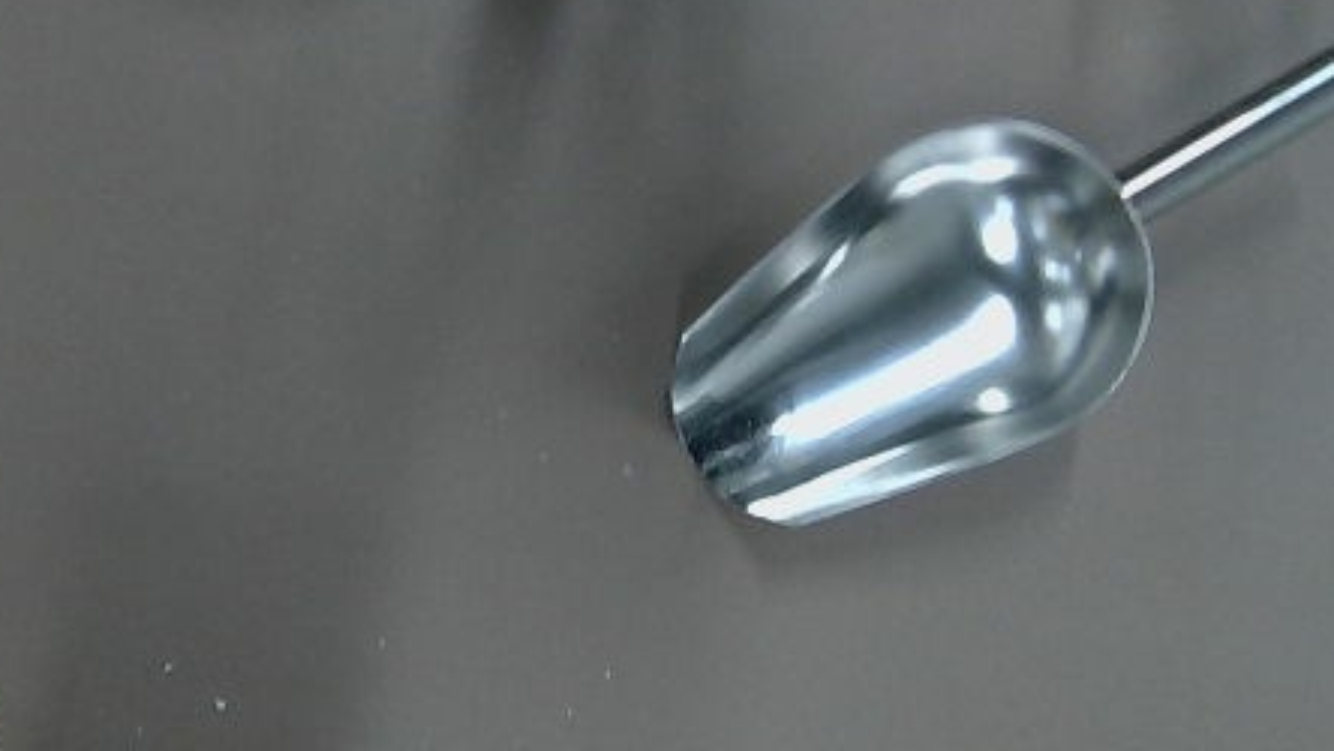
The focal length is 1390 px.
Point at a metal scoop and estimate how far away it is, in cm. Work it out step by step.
Pixel: (950, 313)
Edges: (949, 129), (1128, 367)
Size in pixels = √((1128 − 949)² + (367 − 129)²) = 298 px
True size ≈ 8.9 cm
Depth = focal length × true size ÷ size in pixels = 1390 × 8.9 ÷ 298 = 41.5 cm
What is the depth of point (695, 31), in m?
0.46
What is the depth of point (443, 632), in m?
0.43
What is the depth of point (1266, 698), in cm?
44.0
